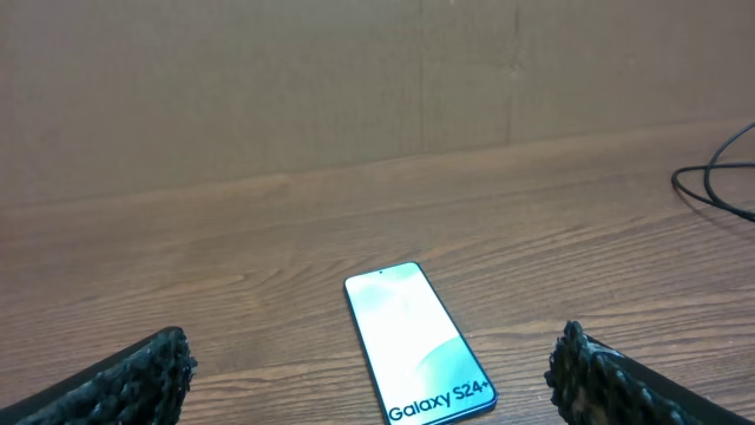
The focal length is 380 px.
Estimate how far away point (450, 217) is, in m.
0.450
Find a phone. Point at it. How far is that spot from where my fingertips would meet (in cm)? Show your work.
Where the fingertips would meet: pixel (374, 349), depth ≈ 9.5 cm
Phone: pixel (433, 385), depth ≈ 25.8 cm
Forward = object depth − fingertip depth = 25.8 − 9.5 = 16.3 cm
Right of the fingertips ≈ 3.8 cm
Down from the fingertips ≈ 8.3 cm
Total distance = √(forward² + right² + down²) = √(16.3² + 3.8² + 8.3²) = 18.7 cm
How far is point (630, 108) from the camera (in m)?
0.634
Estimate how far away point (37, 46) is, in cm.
46.9
